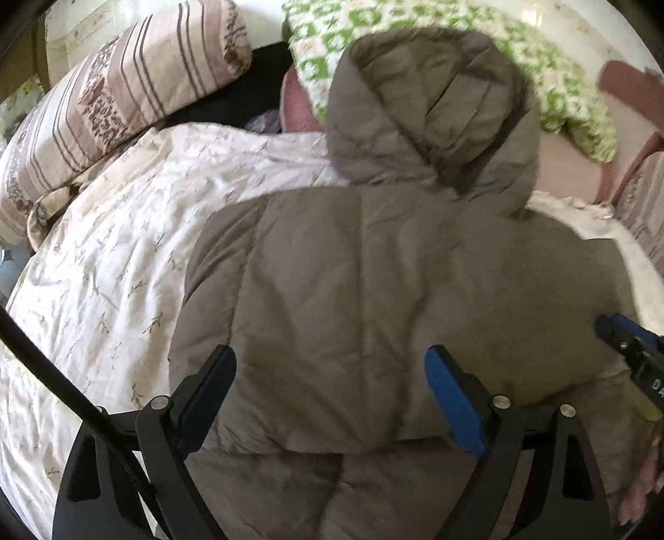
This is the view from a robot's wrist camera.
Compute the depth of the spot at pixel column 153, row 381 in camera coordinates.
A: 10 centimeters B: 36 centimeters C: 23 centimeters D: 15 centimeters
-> D
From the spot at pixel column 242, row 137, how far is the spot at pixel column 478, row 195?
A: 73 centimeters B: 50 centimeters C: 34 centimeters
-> C
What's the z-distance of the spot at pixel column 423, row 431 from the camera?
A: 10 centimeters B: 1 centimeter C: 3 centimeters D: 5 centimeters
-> A
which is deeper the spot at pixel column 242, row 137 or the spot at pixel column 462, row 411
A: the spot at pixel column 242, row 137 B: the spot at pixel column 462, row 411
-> A
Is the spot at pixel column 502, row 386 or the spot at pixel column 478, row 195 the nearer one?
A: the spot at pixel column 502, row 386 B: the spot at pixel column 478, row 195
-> A
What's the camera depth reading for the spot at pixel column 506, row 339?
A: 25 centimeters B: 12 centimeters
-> B
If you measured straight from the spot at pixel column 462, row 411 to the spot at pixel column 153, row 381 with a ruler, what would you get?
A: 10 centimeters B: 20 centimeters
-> B
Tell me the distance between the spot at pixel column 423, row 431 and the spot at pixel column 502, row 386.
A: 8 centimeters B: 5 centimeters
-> B
